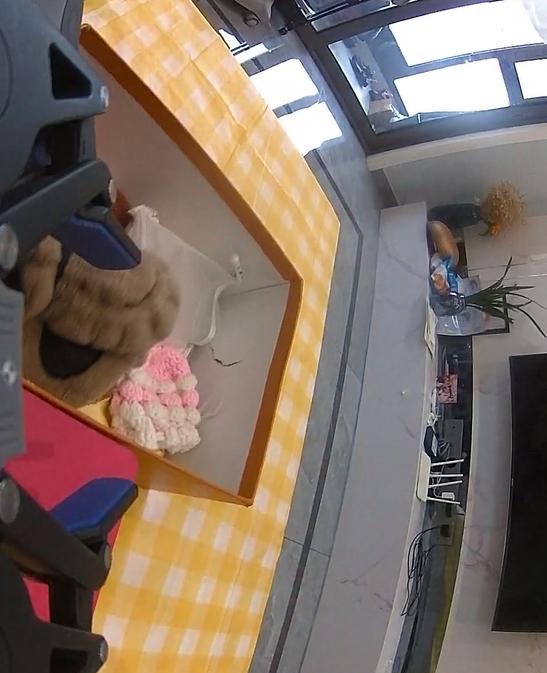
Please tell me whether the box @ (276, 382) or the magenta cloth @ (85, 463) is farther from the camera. the box
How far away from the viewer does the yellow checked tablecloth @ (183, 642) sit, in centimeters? 34.3cm
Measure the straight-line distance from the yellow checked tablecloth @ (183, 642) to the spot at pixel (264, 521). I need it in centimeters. 18.0cm
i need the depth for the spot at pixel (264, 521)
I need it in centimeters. 48.4cm
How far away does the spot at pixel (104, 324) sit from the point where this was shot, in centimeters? 20.7cm
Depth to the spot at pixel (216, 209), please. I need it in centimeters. 35.0cm
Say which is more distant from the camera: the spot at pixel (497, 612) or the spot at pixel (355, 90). the spot at pixel (355, 90)
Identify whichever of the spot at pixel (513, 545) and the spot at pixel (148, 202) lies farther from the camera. the spot at pixel (513, 545)
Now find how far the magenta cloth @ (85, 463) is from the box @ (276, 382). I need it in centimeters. 18.7cm
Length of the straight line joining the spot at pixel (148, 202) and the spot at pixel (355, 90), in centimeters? 256.4cm
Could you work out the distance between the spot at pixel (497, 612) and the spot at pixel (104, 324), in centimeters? 169.2cm
